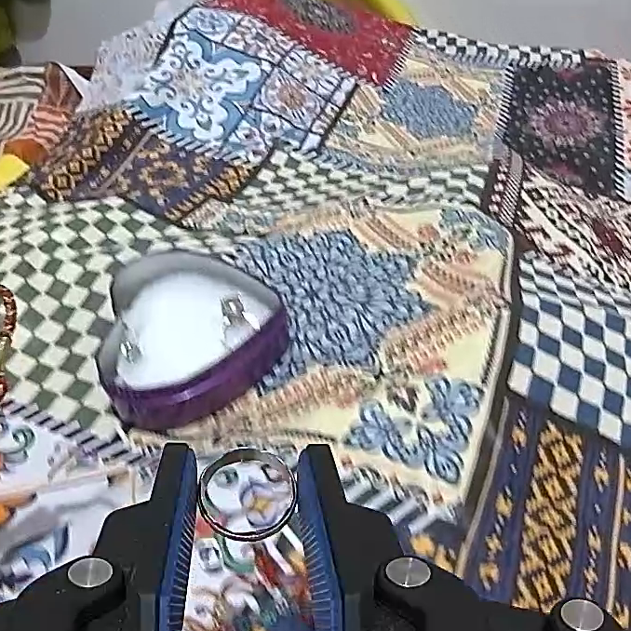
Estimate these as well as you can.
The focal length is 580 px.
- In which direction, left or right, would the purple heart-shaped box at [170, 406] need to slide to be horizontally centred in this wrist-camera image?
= right
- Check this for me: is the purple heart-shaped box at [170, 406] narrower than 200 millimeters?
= yes
